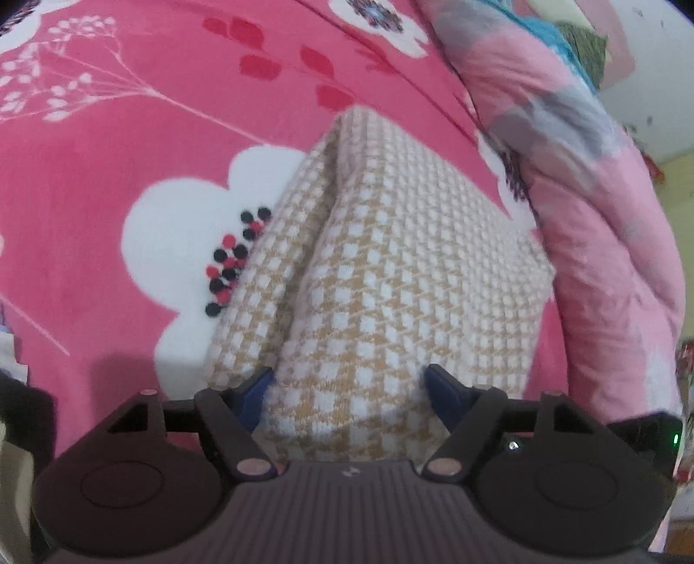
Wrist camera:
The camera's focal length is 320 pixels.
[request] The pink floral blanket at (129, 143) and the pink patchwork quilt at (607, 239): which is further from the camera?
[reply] the pink patchwork quilt
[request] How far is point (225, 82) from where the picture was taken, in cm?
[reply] 24.0 cm
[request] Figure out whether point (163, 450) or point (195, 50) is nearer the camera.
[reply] point (163, 450)
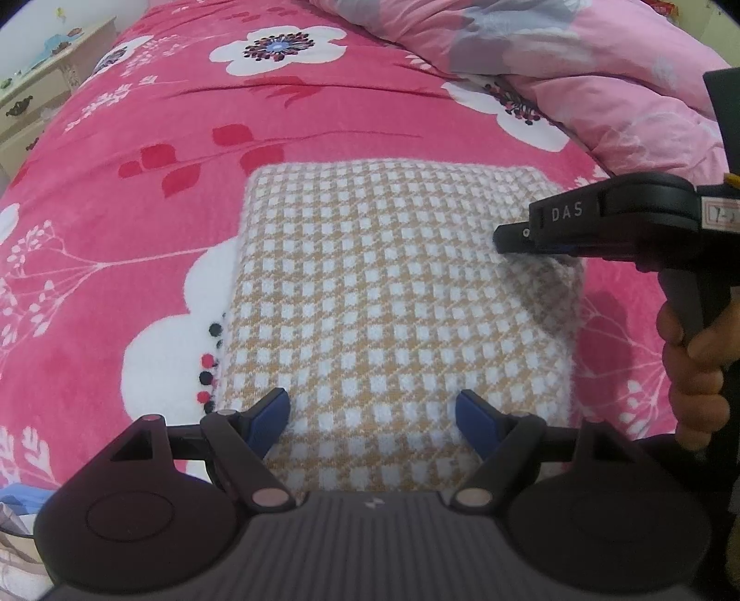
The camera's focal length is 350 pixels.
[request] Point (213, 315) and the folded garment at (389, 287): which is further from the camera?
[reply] point (213, 315)
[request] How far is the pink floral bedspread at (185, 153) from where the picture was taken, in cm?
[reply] 31.3 cm
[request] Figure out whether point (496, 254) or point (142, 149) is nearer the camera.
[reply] point (496, 254)
